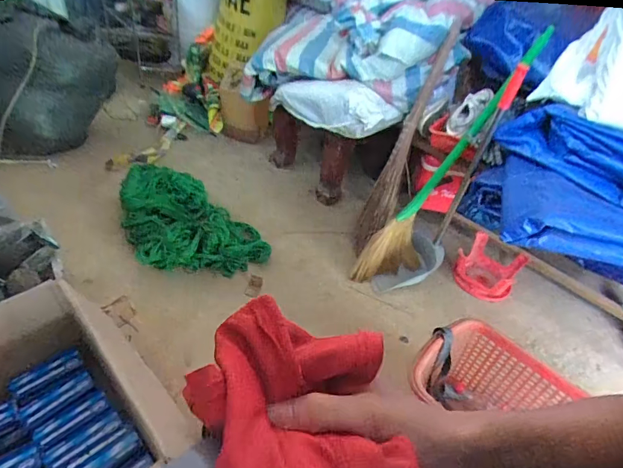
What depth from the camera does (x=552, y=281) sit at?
1.462 meters

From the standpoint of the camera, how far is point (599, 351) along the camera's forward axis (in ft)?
4.257

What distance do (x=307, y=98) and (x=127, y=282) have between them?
972 mm

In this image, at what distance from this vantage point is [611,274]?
1006 mm

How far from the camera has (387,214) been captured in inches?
60.08

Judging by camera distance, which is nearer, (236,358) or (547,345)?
(236,358)

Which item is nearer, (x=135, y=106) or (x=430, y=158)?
(x=430, y=158)

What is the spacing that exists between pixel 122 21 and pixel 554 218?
2.462 m

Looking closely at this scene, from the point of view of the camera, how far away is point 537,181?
103.5cm

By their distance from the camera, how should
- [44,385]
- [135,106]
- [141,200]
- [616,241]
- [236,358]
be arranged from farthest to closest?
[135,106] → [141,200] → [616,241] → [44,385] → [236,358]

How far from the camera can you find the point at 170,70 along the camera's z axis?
238.4 cm

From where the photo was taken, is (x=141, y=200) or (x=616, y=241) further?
(x=141, y=200)

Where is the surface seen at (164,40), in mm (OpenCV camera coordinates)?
(-897, -1180, 2384)

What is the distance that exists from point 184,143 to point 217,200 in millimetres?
513

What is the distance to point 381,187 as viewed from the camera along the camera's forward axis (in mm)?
1543

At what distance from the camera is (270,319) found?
9.61 inches

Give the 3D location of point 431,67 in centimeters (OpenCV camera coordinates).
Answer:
(45.3, -62.7, 146.9)

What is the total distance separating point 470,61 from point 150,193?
1403 millimetres

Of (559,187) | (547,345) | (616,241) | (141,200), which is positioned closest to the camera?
(616,241)

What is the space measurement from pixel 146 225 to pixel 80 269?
0.253 m

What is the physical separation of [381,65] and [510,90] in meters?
0.503

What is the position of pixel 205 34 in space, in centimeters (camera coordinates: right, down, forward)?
(-65.5, -122.7, 240.4)

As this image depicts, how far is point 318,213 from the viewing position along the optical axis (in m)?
1.806
